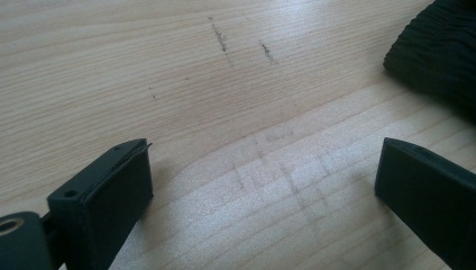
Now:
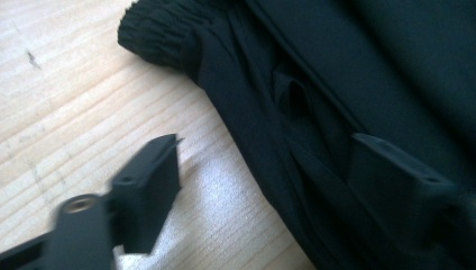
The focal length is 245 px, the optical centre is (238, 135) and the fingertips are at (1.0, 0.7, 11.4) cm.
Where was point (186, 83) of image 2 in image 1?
[455, 118]
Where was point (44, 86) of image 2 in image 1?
[284, 83]
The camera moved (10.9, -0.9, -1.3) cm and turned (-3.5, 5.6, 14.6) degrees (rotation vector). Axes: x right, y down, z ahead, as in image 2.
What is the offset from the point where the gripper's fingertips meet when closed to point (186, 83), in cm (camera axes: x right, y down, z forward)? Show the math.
In image 1: (455, 118)
Lens distortion: small
Without the rotation = (455, 118) rotated by (3.5, -5.6, -14.6) degrees = (406, 57)
Parallax in x = 406 − 186 = 220 px
Pixels from centre = 406 − 238 = 168 px
Depth = (focal length × move right − pixels from centre × move ahead) / parallax = (245 × 10.9 − 168 × (-1.3)) / 220 = (2670.5 − (-218.4)) / 220 = 2888.9 / 220 = 13.1 cm
Right of the camera = (x − centre x) × depth / focal length = (186 − 238) × 13.1 / 245 = -2.8 cm
Down from the camera = (y − centre y) × depth / focal length = (83 − 135) × 13.1 / 245 = -2.8 cm
From the fingertips = (right, down, depth) − fingertips = (-2.8, -2.8, 13.1) − (1.0, 0.7, 11.4) = (-3.8, -3.5, 1.7) cm
If I closed now, would that point be between the fingertips? no
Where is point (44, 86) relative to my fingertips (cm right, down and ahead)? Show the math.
In image 1: (284, 83)
Lens distortion: small
Without the rotation = (284, 83) rotated by (3.5, -5.6, -14.6) degrees = (244, 61)
Parallax in x = 244 − 44 = 200 px
Pixels from centre = 244 − 238 = 6 px
Depth = (focal length × move right − pixels from centre × move ahead) / parallax = (245 × 10.9 − 6 × (-1.3)) / 200 = (2670.5 − (-7.8)) / 200 = 2678.3 / 200 = 13.4 cm
Right of the camera ≈ -10.8 cm
Down from the camera ≈ -2.7 cm
From the fingertips = (right, down, depth) − fingertips = (-10.8, -2.7, 13.4) − (1.0, 0.7, 11.4) = (-11.8, -3.4, 2.0) cm
If I closed now, would that point be between the fingertips? no
